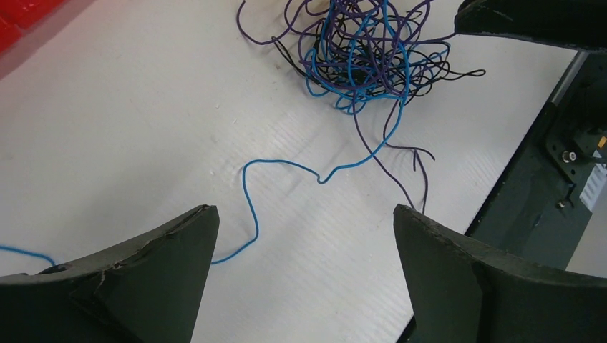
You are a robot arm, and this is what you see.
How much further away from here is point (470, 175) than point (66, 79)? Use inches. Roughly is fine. 4 inches
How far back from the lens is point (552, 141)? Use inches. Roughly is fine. 13 inches
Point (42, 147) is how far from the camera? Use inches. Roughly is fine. 7 inches
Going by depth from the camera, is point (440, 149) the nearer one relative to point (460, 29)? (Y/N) N
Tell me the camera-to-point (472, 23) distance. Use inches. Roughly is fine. 7 inches
